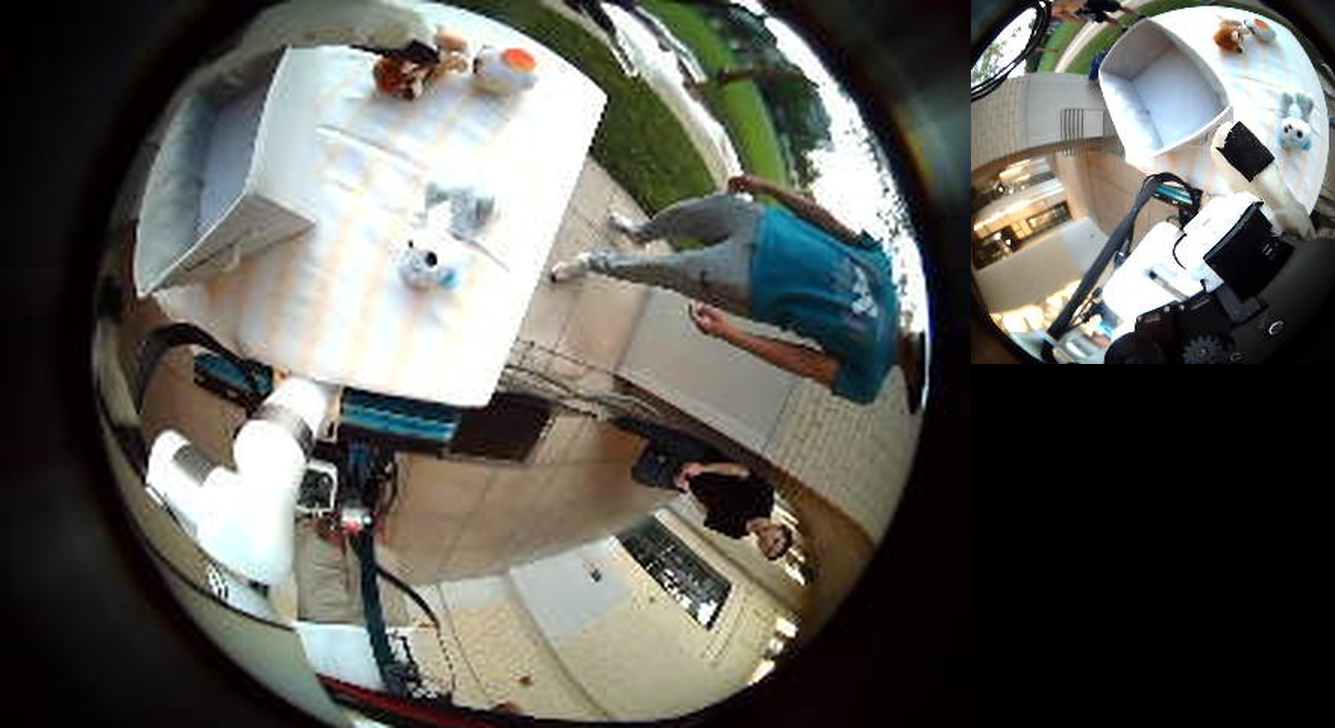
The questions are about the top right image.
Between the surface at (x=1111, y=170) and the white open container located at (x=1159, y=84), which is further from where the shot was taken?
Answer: The surface at (x=1111, y=170)
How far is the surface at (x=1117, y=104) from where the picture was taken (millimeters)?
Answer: 280 mm
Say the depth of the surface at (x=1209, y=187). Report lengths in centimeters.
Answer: 33.3 cm
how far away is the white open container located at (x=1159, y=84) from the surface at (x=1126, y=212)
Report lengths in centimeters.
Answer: 214.8 cm
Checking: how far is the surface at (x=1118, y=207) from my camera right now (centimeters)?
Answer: 227.0 cm
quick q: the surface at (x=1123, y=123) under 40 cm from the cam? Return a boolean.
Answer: True
